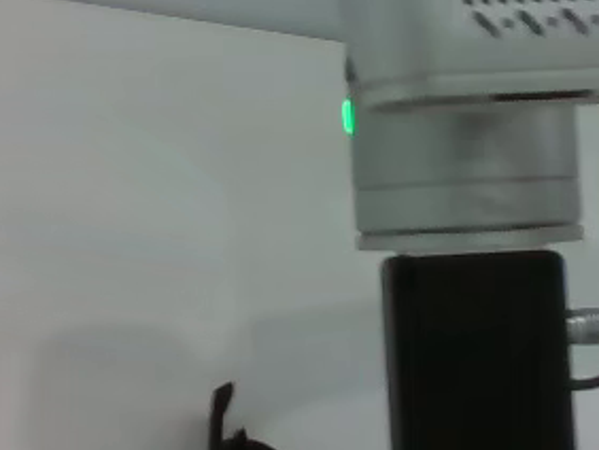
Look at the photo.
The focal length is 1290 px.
- how far away is the surface at (527, 149) from the camera in this shot
- Around 29.3cm.
- Tell which is farther away: the surface at (529, 240) or the surface at (211, 145).
- The surface at (211, 145).
- Determine whether the surface at (459, 62) is positioned at a distance of less than 60cm from the camera. Write 1 for yes and 0 for no.
- 1
- The surface at (345, 293) vs the surface at (432, 408): is the first one nearer the camera? Write 1 for yes and 0 for no.
- 0
- Tell me how far into the scene the surface at (521, 32) sits, measured from the camera.
- Around 25.8cm.
